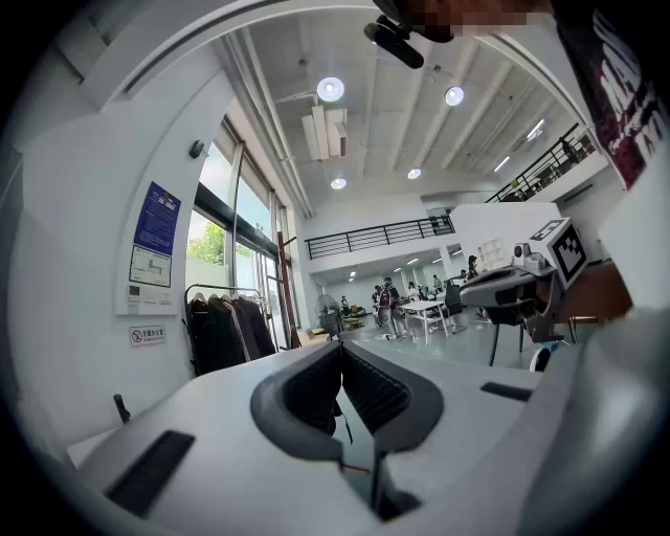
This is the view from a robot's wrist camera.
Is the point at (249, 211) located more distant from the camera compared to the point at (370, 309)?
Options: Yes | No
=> No
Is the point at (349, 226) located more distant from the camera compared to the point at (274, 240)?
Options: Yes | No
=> Yes
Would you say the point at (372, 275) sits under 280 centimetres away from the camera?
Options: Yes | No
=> No
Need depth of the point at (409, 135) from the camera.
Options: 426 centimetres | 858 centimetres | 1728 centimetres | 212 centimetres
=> 426 centimetres
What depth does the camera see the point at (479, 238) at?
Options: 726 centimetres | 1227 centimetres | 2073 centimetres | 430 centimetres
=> 430 centimetres
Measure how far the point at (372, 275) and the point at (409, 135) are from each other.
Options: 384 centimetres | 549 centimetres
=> 549 centimetres
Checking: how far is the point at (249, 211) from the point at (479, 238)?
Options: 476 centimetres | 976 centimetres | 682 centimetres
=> 682 centimetres
